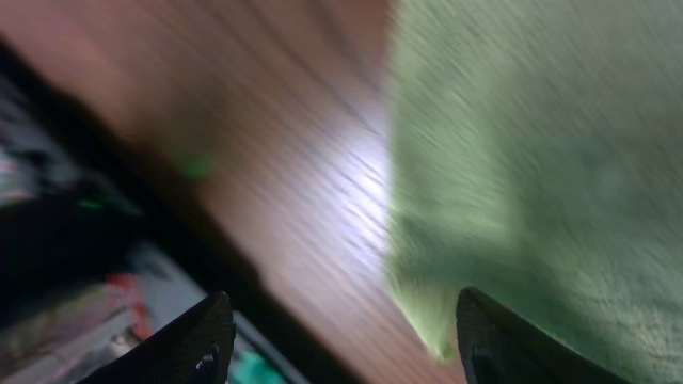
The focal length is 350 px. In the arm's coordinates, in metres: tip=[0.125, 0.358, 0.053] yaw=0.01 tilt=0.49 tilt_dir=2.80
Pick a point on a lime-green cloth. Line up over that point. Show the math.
Lime-green cloth: pixel (537, 83)
Going straight down, the gripper lands at: (406, 236)
Error right in the image: about 0.043 m
Error up in the image: about 0.064 m
Image right, in the arm's axes = (cos(yaw), sin(yaw)) = (cos(0.01), sin(0.01)) = (1.000, 0.010)
Image up, in the arm's axes = (-sin(yaw), cos(yaw)) = (-0.010, 1.000)
Move = error right * image right + error up * image up = 0.043 * (1.000, 0.010) + 0.064 * (-0.010, 1.000) = (0.042, 0.064) m
Target = tip + move = (0.125, 0.358) + (0.042, 0.064) = (0.167, 0.422) m
Length of the move = sqrt(0.042^2 + 0.064^2) = 0.077 m
Already lined up (within 0.02 m)? 0.077 >= 0.02, so no
